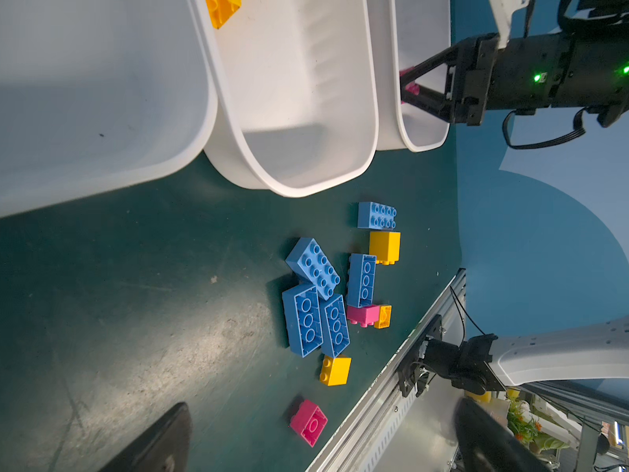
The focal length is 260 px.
the blue lego at (x=308, y=261) est. width - 33 millimetres
breadth of the yellow brick at (x=383, y=240) - 42 millimetres
the pink lego at (x=310, y=420) z-depth - 300 millimetres
the yellow brick at (x=383, y=240) depth value - 369 millimetres
